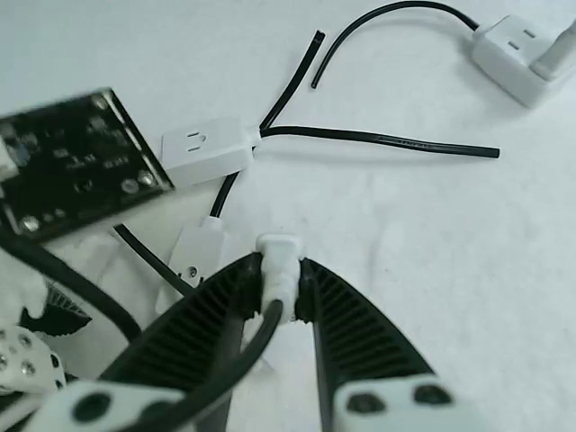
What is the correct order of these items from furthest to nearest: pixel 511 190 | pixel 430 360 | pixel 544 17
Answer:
pixel 544 17 > pixel 511 190 > pixel 430 360

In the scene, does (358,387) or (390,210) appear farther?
(390,210)

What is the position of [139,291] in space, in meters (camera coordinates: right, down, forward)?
(-0.079, 0.045, 0.227)

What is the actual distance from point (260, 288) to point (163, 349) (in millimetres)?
43

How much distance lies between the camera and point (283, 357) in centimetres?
20.3

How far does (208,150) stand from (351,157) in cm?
8.1

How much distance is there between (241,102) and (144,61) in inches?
3.19

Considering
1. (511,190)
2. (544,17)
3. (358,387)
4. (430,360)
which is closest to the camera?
(358,387)

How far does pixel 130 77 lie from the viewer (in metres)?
0.281

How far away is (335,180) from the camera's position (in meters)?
0.231

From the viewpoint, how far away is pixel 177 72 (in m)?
0.276

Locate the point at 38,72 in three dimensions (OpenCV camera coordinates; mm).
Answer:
(-177, -100, 297)

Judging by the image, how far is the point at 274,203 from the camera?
0.232 meters

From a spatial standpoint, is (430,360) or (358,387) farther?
(430,360)

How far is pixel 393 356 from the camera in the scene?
88 mm

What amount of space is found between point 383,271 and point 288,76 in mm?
136

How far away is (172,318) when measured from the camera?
10.0 centimetres

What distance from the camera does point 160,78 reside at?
10.88 inches

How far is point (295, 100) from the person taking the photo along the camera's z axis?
254 mm

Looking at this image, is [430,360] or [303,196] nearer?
[430,360]

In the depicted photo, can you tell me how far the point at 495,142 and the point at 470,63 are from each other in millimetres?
54

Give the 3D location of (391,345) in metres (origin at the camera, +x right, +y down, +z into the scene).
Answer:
(0.024, 0.030, 0.092)

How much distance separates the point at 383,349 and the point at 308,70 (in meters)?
0.207
